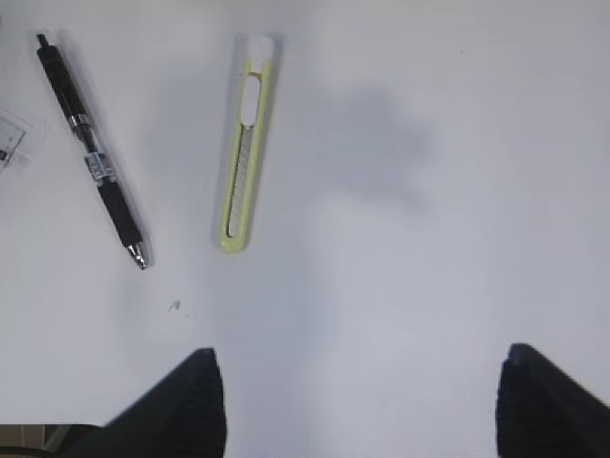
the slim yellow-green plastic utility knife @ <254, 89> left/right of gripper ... left
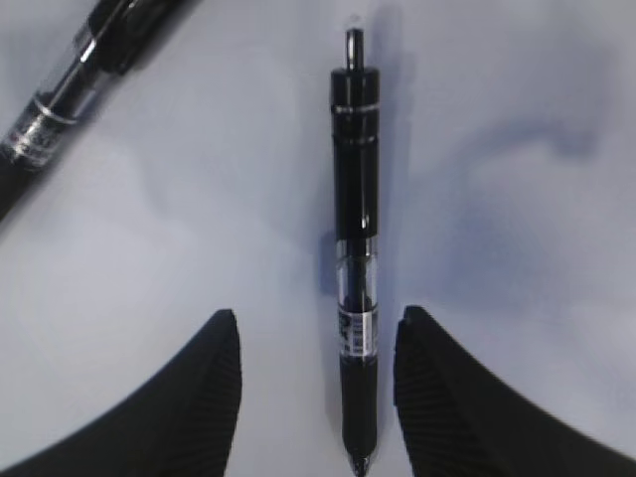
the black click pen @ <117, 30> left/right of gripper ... left
